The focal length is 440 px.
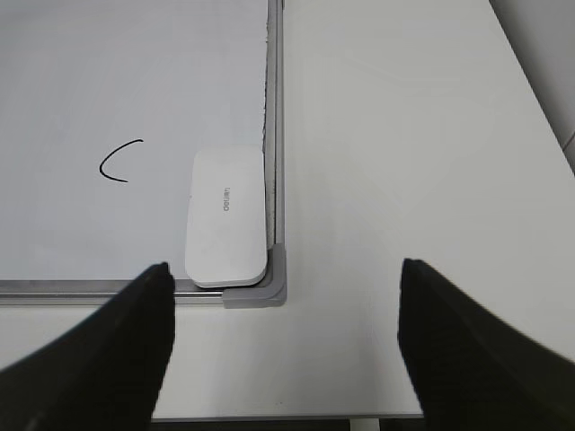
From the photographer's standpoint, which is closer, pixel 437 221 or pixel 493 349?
pixel 493 349

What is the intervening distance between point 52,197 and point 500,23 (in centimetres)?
57.2

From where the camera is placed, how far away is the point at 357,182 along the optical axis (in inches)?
15.85

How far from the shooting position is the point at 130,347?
90mm

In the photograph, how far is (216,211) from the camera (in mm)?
363

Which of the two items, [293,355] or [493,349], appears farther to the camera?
[293,355]

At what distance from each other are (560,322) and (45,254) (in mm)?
392

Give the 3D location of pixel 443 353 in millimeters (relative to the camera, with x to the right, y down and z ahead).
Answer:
(31, 32, 91)

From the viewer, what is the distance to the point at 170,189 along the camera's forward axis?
39.0 centimetres

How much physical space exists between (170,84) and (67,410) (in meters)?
0.45

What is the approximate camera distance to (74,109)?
45.5 centimetres

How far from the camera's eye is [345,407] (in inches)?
11.33

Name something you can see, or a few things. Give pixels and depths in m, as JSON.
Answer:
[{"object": "eraser", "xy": [226, 216], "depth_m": 0.361}]

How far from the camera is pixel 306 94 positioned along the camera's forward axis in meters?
0.48

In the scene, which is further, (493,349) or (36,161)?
(36,161)

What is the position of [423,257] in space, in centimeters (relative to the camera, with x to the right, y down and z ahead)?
(10.8, 4.7, 35.5)

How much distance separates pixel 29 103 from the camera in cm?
46.1

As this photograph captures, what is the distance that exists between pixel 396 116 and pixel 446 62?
114 mm
